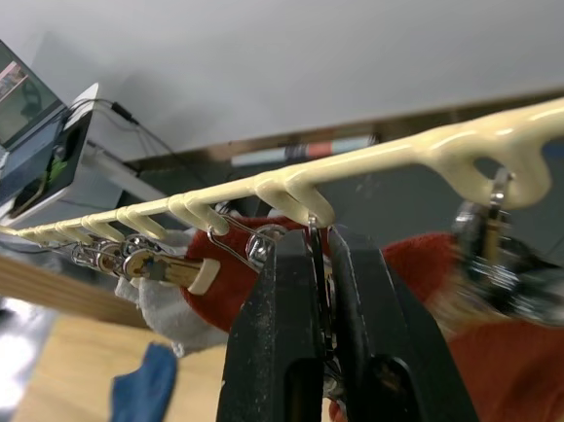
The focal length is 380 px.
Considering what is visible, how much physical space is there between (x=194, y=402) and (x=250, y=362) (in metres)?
0.369

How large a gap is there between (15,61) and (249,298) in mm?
1334

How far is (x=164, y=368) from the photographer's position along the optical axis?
0.416m

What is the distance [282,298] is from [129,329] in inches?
19.17

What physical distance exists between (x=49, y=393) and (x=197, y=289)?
54.6 cm

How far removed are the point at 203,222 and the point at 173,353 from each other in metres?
0.354

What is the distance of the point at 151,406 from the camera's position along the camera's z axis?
403 mm

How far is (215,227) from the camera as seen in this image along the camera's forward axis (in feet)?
0.387

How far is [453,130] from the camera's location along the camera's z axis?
69 mm

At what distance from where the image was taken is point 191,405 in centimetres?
38.0

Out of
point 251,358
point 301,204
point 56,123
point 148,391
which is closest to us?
point 251,358

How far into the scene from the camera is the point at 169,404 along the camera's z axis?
39.7cm

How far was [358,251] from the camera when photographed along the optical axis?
8.0cm

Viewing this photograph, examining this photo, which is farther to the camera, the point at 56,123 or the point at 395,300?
the point at 56,123

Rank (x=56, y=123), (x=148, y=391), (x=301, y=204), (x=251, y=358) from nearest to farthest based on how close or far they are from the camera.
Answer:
(x=251, y=358), (x=301, y=204), (x=148, y=391), (x=56, y=123)

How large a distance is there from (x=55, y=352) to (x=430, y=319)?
0.653 m

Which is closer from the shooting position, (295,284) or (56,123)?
(295,284)

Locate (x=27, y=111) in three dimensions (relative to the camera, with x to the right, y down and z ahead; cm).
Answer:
(-78.6, -30.8, 115.3)

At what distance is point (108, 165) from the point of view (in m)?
1.120

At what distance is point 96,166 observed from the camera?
3.583 feet

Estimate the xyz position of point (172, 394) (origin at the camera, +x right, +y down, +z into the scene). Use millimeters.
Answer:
(-114, 192, 400)

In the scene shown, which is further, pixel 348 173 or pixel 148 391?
pixel 148 391

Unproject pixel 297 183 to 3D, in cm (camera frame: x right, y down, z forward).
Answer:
(0.4, -0.7, 9.0)
